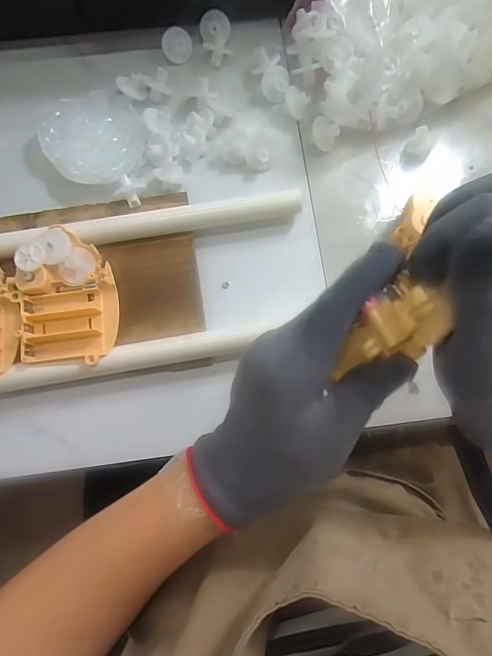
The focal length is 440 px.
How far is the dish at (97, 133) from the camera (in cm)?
38.0
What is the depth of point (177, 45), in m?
0.395
